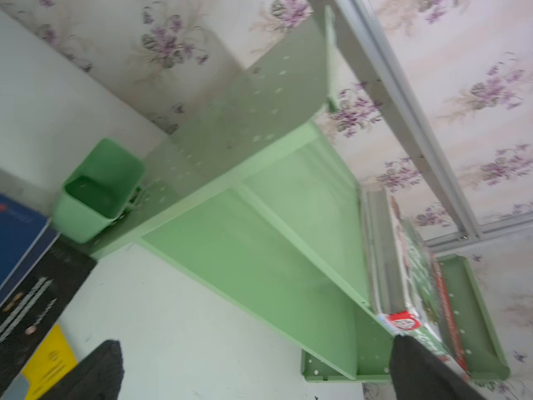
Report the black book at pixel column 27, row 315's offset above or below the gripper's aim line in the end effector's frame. You'd move 0.14 m down.
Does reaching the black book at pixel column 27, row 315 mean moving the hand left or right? Left for the black book at pixel column 27, row 315.
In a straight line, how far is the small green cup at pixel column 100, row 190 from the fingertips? That's about 0.38 m.
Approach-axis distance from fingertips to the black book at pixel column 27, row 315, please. 0.14 m from the fingertips.
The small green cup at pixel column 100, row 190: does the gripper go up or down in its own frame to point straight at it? Move the gripper down.
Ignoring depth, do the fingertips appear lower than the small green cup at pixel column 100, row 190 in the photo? Yes.
